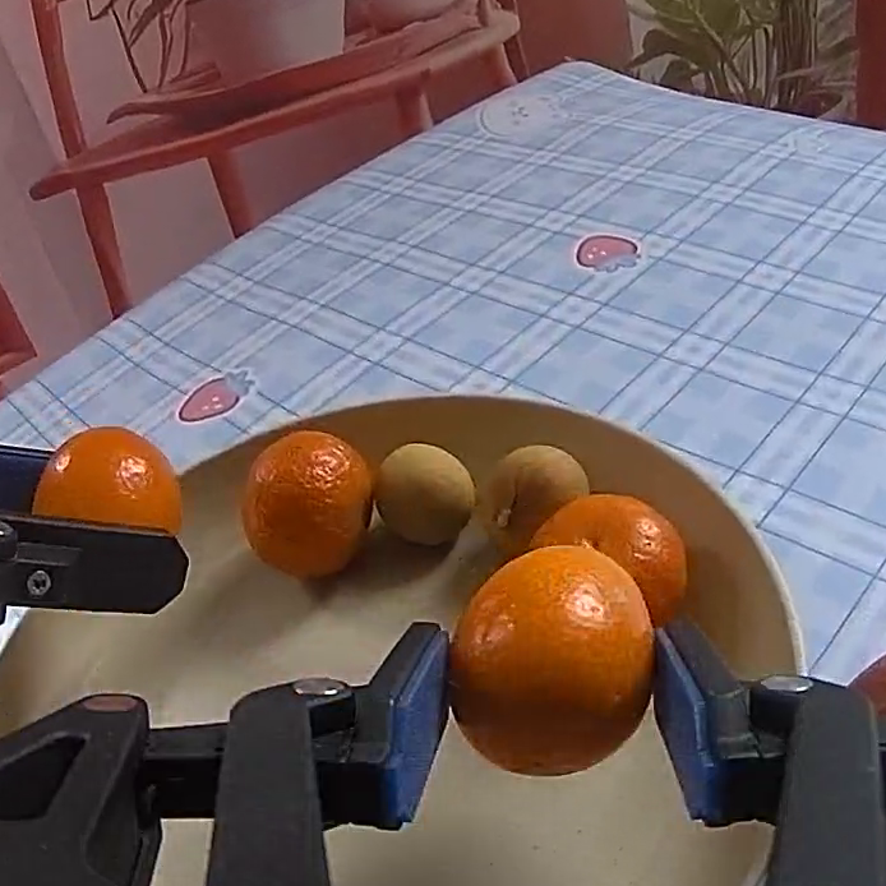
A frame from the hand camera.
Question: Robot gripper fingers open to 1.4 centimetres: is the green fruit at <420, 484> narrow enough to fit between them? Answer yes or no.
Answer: no

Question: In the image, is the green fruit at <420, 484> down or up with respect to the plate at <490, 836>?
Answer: up

